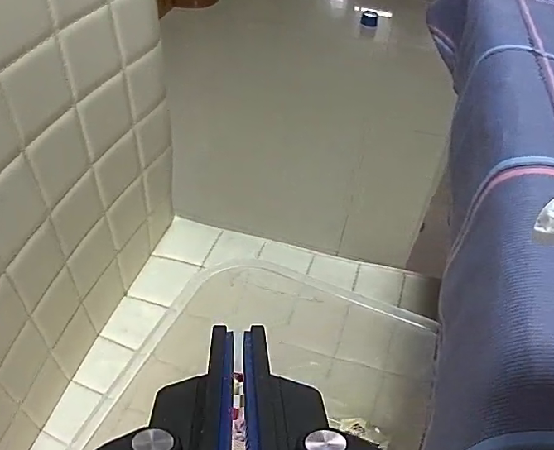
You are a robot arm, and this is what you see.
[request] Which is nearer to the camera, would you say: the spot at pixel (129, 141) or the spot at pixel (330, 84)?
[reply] spot at pixel (129, 141)
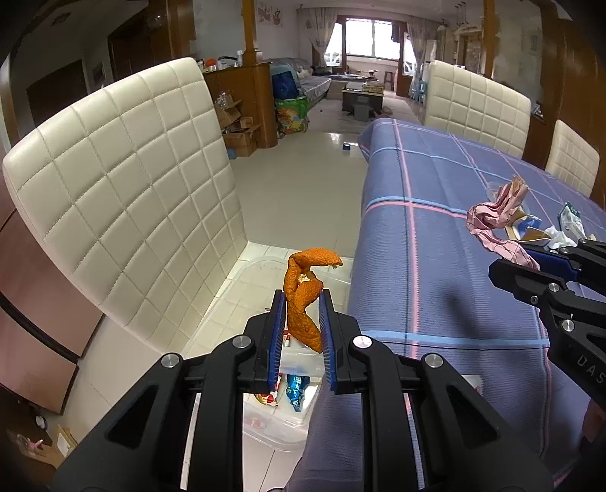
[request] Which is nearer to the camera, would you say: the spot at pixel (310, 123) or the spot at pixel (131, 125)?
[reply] spot at pixel (131, 125)
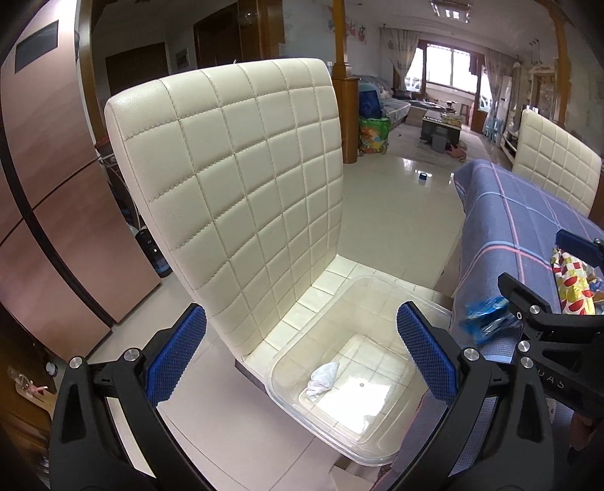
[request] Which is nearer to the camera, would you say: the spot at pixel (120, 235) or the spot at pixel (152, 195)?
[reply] spot at pixel (152, 195)
